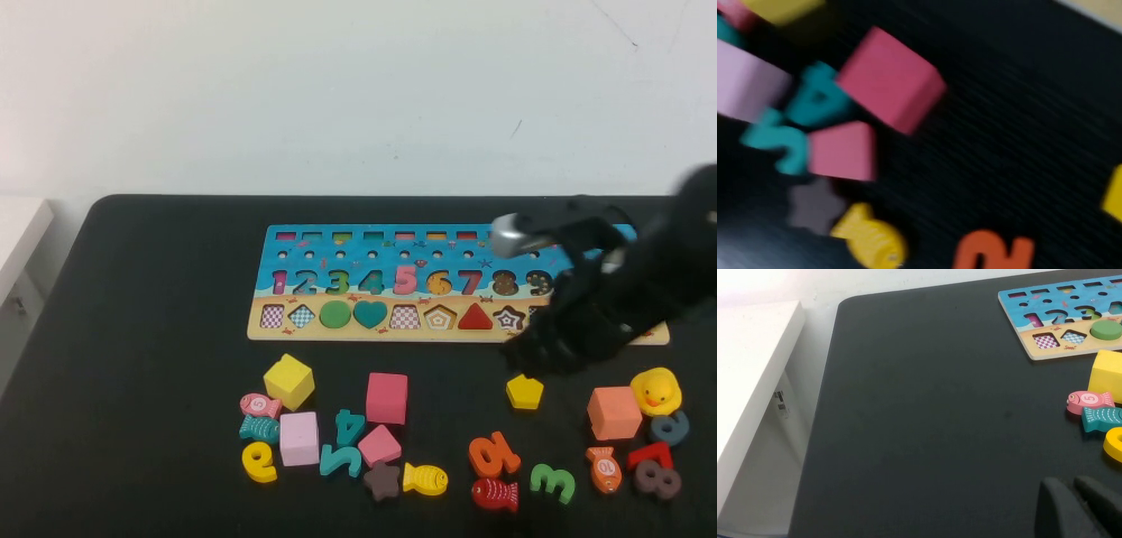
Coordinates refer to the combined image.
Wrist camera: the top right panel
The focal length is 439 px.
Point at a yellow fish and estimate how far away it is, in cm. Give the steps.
Location: (870, 238)
Edge pixels: (843, 215), (900, 265)
Size in pixels = √((900 - 843)² + (265 - 215)²) = 76 px
Physical size ≈ 4.7 cm
Distance = focal length · physical size / size in pixels = 439 · 4.7 / 76 = 27.1 cm
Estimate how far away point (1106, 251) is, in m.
0.241
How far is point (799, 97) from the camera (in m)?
0.282
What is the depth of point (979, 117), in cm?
25.9
